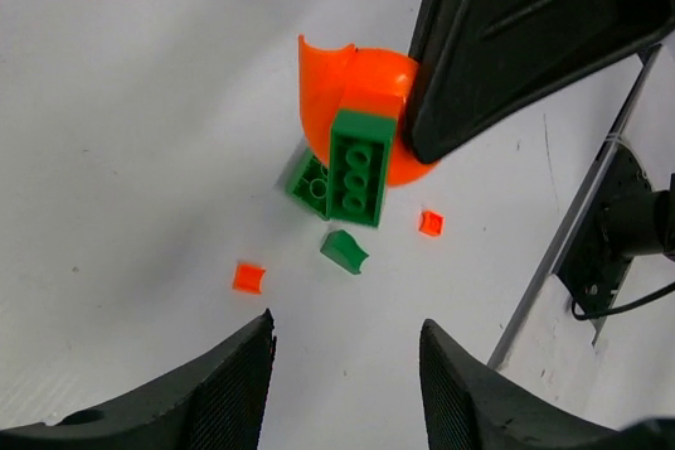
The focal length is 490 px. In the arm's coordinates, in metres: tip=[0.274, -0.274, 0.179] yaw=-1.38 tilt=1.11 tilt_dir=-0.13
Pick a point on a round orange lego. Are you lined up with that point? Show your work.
Round orange lego: pixel (369, 81)
Going straight down, the gripper lands at: (201, 329)
Gap right in the image: about -0.008 m (as if seen from straight overhead; perspective puts the point's pixel right of the landing spot)
Gap up in the image: about 0.064 m
Image right, in the arm's axes = (cos(yaw), sin(yaw)) = (cos(-1.38), sin(-1.38)) = (0.190, -0.982)
Image up, in the arm's axes = (-sin(yaw), cos(yaw)) = (0.982, 0.190)
Move = gap right * image right + gap up * image up = -0.008 * (0.190, -0.982) + 0.064 * (0.982, 0.190) = (0.061, 0.020) m
Target = tip + move = (0.274, -0.274) + (0.061, 0.020) = (0.335, -0.254) m
Distance to move = sqrt(0.061^2 + 0.020^2) = 0.064 m
Lined up (within 0.02 m)? 0.064 >= 0.02, so no
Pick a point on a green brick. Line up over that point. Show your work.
Green brick: pixel (360, 135)
Going straight down, the gripper lands at: (201, 329)
Gap right in the image: about -0.012 m (as if seen from straight overhead; perspective puts the point's pixel right of the landing spot)
Gap up in the image: about 0.046 m
Image right, in the arm's axes = (cos(yaw), sin(yaw)) = (cos(-1.38), sin(-1.38)) = (0.190, -0.982)
Image up, in the arm's axes = (-sin(yaw), cos(yaw)) = (0.982, 0.190)
Move = gap right * image right + gap up * image up = -0.012 * (0.190, -0.982) + 0.046 * (0.982, 0.190) = (0.043, 0.021) m
Target = tip + move = (0.274, -0.274) + (0.043, 0.021) = (0.317, -0.253) m
Distance to move = sqrt(0.043^2 + 0.021^2) = 0.048 m
Already lined up (within 0.02 m)? 0.048 >= 0.02, so no
